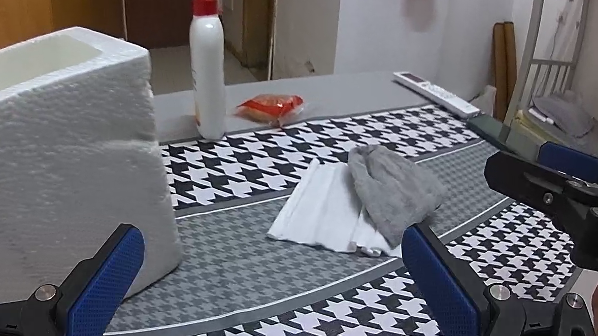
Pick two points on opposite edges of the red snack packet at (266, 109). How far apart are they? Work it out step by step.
Real span ≈ 8.6 cm
Edge pixels: (237, 108), (298, 111)
Apparent span = √((298 - 237)² + (111 - 108)²) = 61 px
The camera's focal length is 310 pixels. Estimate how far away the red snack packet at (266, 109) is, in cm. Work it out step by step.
Distance = focal length × real span / apparent span = 310 × 8.6 / 61 = 43.7 cm
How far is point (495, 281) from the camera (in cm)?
19.3
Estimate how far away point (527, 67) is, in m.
1.03
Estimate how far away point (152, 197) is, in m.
0.17
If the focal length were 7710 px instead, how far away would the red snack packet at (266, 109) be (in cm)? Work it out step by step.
Distance = focal length × real span / apparent span = 7710 × 8.6 / 61 = 1087.0 cm
